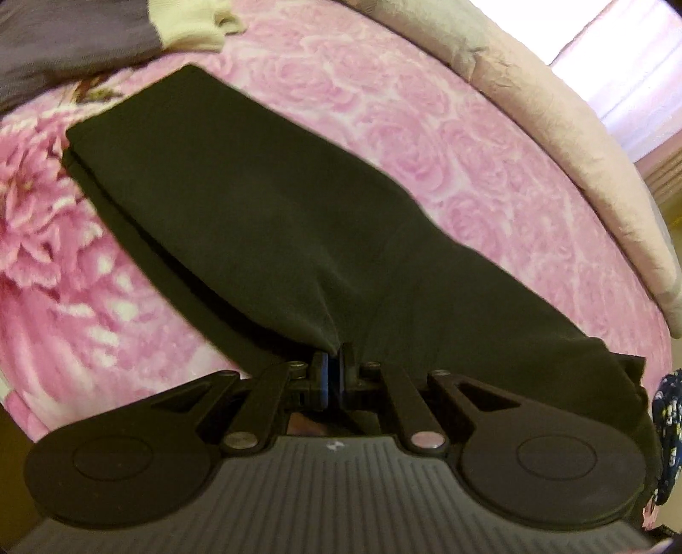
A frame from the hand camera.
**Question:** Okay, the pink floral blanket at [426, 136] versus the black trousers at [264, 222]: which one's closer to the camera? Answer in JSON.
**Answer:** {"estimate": "black trousers"}

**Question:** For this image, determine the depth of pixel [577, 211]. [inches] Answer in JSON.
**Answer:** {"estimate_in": 18.6}

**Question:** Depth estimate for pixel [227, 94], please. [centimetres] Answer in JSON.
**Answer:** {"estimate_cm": 21.9}

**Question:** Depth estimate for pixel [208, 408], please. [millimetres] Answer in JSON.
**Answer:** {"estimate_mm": 72}

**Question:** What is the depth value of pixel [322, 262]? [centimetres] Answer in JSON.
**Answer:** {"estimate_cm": 18.4}

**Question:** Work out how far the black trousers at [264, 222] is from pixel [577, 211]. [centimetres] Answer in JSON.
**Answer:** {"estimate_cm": 58.7}

